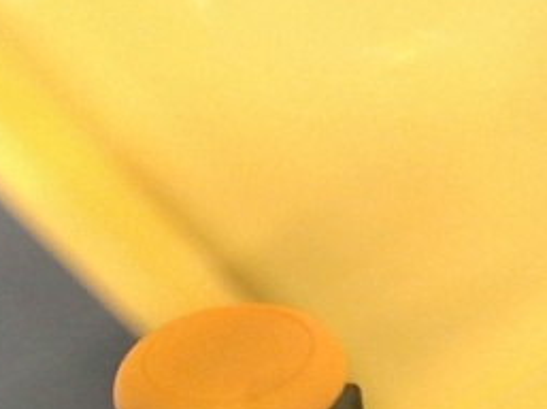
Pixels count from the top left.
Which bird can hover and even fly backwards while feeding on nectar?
A hummingbird.
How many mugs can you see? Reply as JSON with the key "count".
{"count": 0}
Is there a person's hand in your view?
No, no hand is visible.
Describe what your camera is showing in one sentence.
A rounded orange object with a smooth face sits at the bottom edge in front of a blurry yellow surface, with a dark grey area at the lower left.
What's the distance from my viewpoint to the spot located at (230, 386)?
0.130 m
